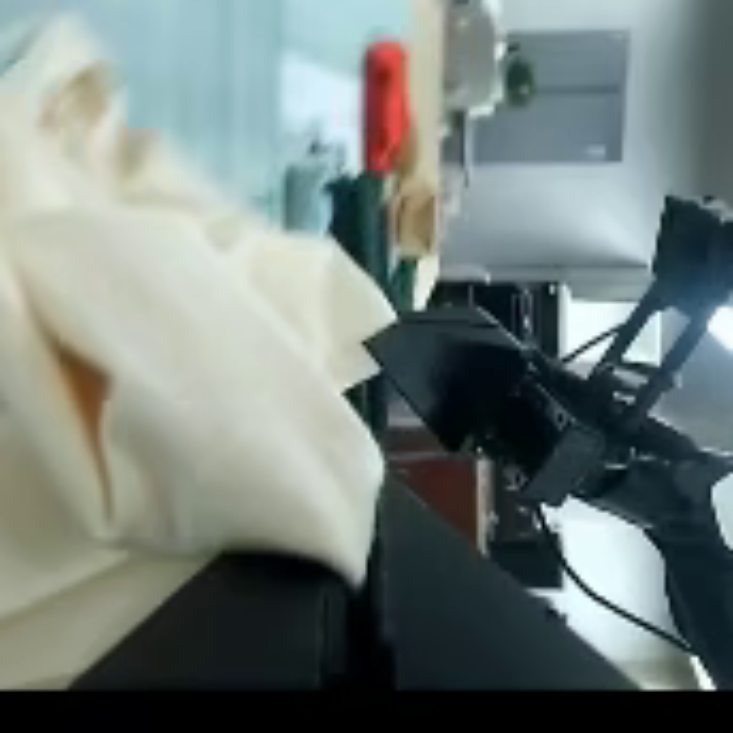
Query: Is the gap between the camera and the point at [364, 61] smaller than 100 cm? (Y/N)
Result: N
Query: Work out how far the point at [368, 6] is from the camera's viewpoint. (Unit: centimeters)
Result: roughly 128.4 cm
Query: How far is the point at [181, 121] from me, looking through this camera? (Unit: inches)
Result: roughly 23.0 in
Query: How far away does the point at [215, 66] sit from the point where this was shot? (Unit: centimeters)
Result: roughly 64.3 cm
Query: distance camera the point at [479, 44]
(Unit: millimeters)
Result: roughly 4507 mm
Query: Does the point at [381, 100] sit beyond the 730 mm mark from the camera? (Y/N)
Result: Y
